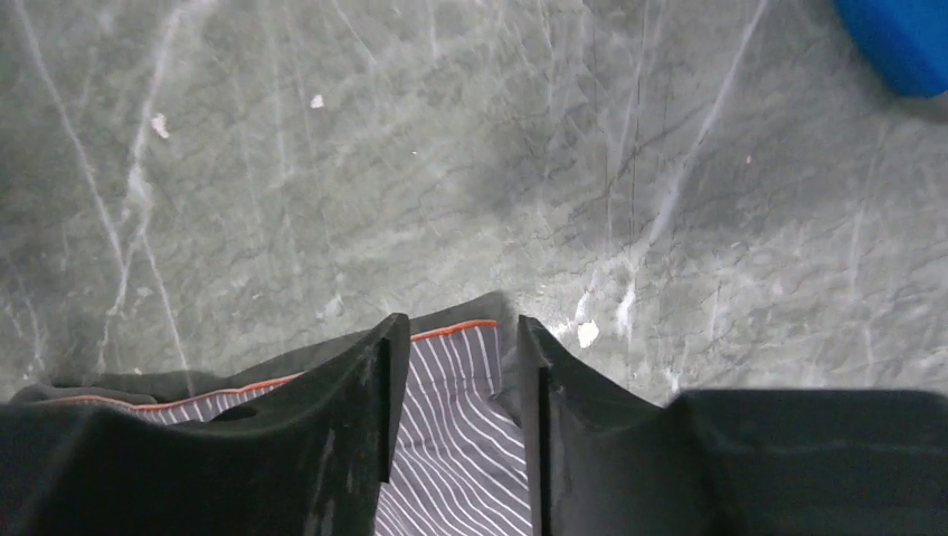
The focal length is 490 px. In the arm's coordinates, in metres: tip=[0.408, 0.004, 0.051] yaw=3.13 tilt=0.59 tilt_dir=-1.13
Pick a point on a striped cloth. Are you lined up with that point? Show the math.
Striped cloth: pixel (455, 490)
Going straight down, the gripper lands at: (498, 278)
Gap right in the picture ≈ -0.018 m
Gap up in the picture ≈ -0.104 m
Picture right, in the arm's axes = (cos(yaw), sin(yaw)) = (cos(3.13), sin(3.13)) = (-1.000, 0.012)
Picture up, in the arm's axes = (-sin(yaw), cos(yaw)) = (-0.012, -1.000)
Move = gap right × picture right + gap up × picture up = -0.018 × (-1.000, 0.012) + (-0.104) × (-0.012, -1.000) = (0.019, 0.104) m
Target = tip + move = (0.408, 0.004) + (0.019, 0.104) = (0.427, 0.108) m
Length of the move = √(0.019² + 0.104²) = 0.106 m
Lined up (within 0.02 m)? 0.106 ≥ 0.02, so no
